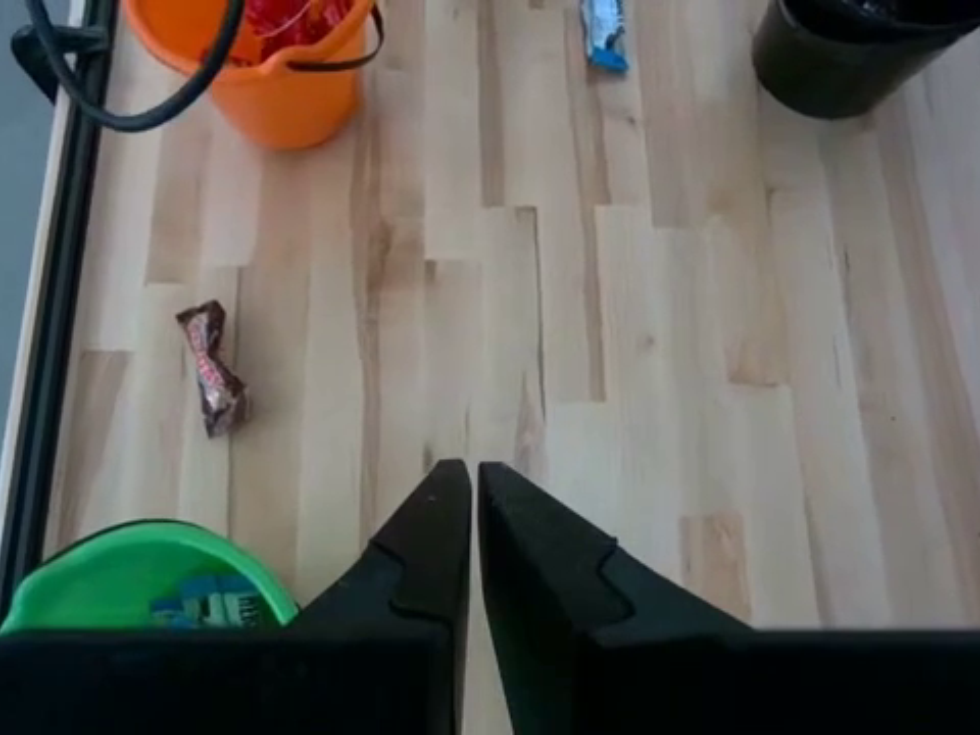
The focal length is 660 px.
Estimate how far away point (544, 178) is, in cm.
51.7
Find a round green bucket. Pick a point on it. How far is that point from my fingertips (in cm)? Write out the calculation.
Where the fingertips would meet: pixel (475, 489), depth ≈ 11.0 cm
Round green bucket: pixel (143, 593), depth ≈ 40.5 cm
Ahead = object depth - fingertip depth = 40.5 - 11.0 = 29.5 cm
Right of the fingertips ≈ -17.7 cm
Down from the fingertips ≈ 11.6 cm
Straight-line distance = √(ahead² + right² + down²) = √(29.5² + (-17.7)² + 11.6²) = 36.3 cm
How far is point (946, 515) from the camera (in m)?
0.441
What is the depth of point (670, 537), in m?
0.448
